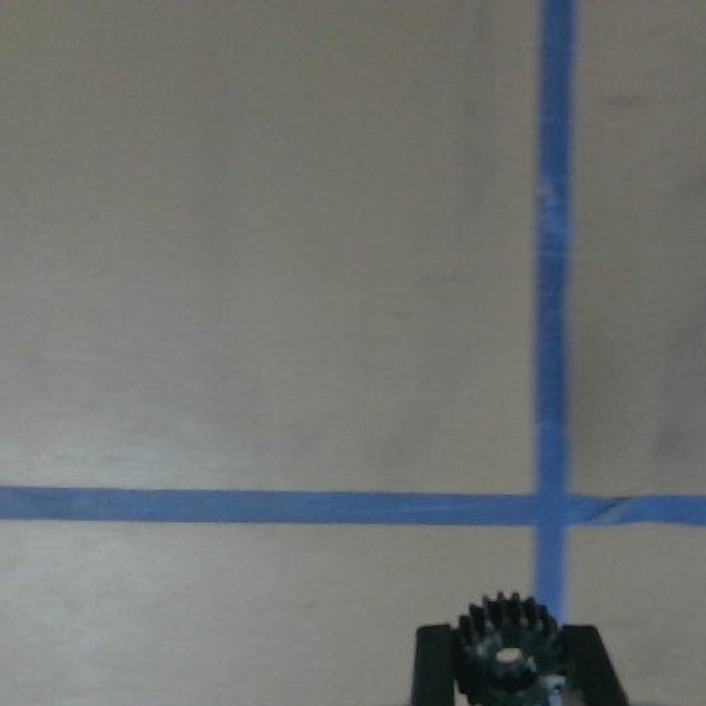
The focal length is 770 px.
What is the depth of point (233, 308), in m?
0.22
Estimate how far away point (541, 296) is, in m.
0.23
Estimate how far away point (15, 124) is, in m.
0.21
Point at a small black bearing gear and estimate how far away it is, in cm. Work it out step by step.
Position in the image: (506, 640)
Endpoints: (457, 657), (563, 651)
Apparent span = sqrt((563 - 457)**2 + (657 - 651)**2) = 106 px
Real span ~ 1.9 cm
Depth = focal length * real span / apparent span = 770 * 1.9 / 106 = 13.8 cm
